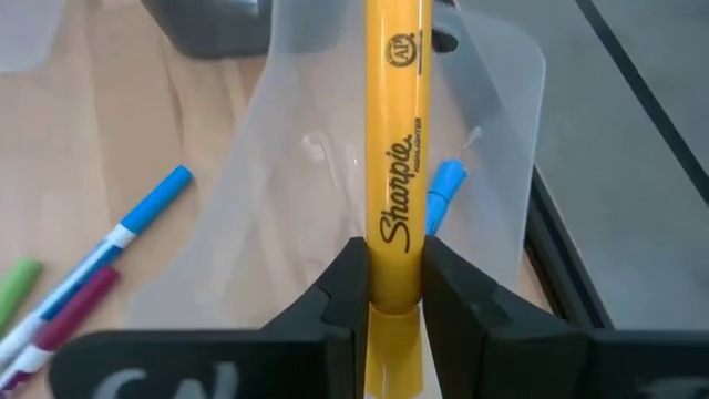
- distance camera point (478, 174)
No need to be exact.
- 25 centimetres.
- distance camera the yellow highlighter at (398, 145)
No need to be exact.
- 9 centimetres.
- distance camera point (579, 36)
No need to be exact.
- 144 centimetres.
- distance camera point (655, 223)
No need to be exact.
- 122 centimetres.
- distance camera point (650, 299)
No need to be exact.
- 114 centimetres.
